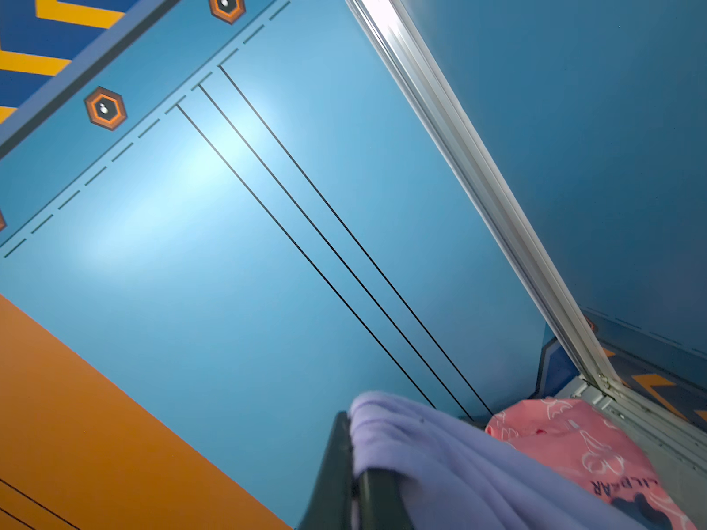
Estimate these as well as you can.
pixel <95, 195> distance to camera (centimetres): 38.6
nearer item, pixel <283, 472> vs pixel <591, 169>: pixel <591, 169>
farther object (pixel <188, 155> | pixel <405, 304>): pixel <405, 304>
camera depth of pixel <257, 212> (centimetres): 42.5
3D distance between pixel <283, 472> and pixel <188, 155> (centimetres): 49.2
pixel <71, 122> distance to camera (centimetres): 36.7
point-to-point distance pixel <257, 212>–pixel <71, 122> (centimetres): 24.1
